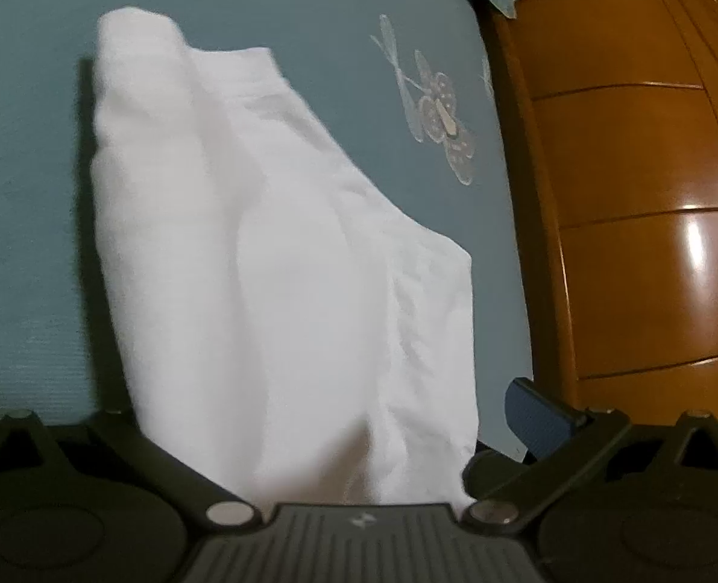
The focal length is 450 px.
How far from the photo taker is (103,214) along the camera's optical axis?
10.0 centimetres

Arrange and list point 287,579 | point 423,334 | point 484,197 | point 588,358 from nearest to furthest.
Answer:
point 287,579 → point 423,334 → point 484,197 → point 588,358

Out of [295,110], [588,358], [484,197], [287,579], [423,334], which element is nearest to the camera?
[287,579]

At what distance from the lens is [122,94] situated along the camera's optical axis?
0.10 meters

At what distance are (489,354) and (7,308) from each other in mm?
448

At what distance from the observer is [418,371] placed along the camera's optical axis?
237 millimetres

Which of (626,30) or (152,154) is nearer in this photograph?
(152,154)

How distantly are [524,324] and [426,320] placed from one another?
468 millimetres

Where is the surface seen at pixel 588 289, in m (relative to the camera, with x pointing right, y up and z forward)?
(0.379, 0.001, 0.665)

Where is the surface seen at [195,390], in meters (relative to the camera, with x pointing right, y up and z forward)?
(-0.044, -0.027, 0.113)

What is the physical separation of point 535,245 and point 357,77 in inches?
19.66

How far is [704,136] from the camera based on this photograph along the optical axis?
0.62m

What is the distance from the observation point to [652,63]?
657 mm

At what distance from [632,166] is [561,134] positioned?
0.474 feet

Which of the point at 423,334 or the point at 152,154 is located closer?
the point at 152,154

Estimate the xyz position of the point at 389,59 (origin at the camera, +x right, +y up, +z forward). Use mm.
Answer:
(26, 203, 353)

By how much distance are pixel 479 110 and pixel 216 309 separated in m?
0.63

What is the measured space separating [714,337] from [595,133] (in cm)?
42.2

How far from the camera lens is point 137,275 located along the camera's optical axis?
10.3cm

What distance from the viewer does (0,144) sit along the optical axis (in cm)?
8.9

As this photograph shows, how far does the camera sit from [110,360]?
4.60 inches

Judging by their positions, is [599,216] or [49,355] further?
[599,216]

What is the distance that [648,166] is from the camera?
0.65 metres
